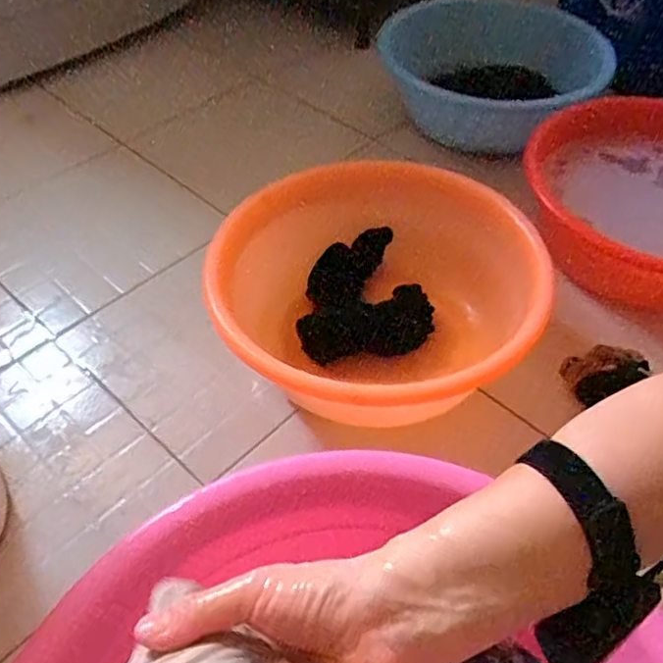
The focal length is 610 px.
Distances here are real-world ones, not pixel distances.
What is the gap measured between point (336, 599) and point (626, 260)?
61.4cm

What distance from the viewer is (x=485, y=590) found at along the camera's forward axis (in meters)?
0.275

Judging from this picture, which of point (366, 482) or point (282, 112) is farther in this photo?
point (282, 112)

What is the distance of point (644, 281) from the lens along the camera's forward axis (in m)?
0.754

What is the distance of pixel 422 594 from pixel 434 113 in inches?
32.32

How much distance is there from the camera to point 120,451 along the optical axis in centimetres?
67.8

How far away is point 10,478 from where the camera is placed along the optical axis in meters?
0.658

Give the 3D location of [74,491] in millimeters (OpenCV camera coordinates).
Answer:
(-271, 170, 649)

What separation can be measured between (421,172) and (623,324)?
0.358 metres

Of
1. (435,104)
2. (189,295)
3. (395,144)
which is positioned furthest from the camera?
(395,144)

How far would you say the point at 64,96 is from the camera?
1.154 meters

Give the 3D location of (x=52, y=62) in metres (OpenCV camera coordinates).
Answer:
(-0.489, -0.472, 1.113)

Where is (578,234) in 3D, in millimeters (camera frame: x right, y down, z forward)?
(295, -115, 719)

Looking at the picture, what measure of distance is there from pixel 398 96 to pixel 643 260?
452 mm

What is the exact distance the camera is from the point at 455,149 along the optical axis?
1.007 m

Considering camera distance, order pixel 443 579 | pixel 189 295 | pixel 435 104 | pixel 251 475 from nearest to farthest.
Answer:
pixel 443 579, pixel 251 475, pixel 189 295, pixel 435 104

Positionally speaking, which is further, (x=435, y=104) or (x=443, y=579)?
(x=435, y=104)

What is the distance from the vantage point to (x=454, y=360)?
2.462ft

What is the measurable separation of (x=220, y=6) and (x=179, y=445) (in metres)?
0.691

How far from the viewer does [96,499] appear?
0.643 metres

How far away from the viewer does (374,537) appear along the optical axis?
49.9 centimetres

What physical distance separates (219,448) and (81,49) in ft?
2.641

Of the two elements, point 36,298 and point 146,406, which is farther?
point 36,298
